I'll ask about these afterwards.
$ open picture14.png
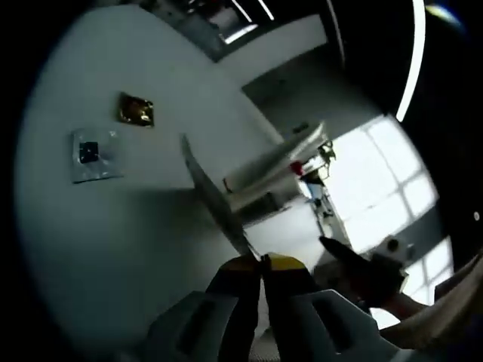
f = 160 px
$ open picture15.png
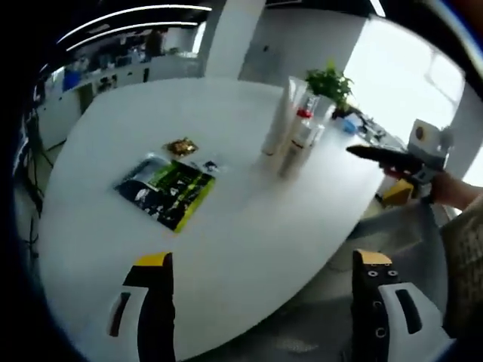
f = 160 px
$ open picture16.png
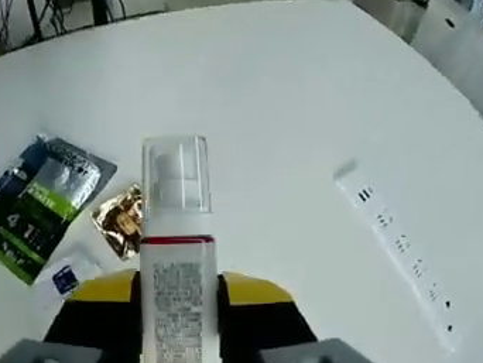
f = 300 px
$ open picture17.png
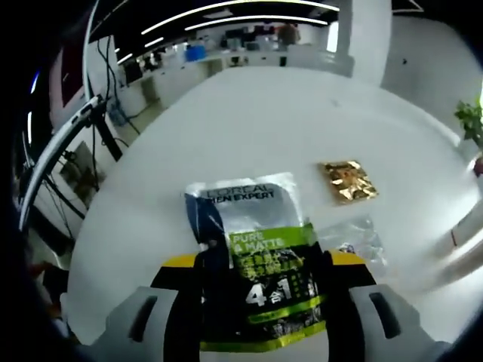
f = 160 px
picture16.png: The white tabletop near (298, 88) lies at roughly 0.45 m from the camera.
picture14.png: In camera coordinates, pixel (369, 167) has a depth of 1.95 m.
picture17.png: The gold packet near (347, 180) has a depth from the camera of 0.17 m.
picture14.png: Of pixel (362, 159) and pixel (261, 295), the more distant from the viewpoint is pixel (362, 159).
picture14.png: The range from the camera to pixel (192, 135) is 0.26 m.
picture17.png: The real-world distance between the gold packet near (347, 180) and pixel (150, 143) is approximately 0.32 m.
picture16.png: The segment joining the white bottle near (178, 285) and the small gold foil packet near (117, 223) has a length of 0.20 m.
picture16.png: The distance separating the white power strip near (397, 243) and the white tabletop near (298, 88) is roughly 0.28 m.
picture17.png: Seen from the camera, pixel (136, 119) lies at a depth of 2.06 m.
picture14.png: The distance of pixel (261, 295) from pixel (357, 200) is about 2.27 m.
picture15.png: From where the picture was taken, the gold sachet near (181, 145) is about 0.31 m away.
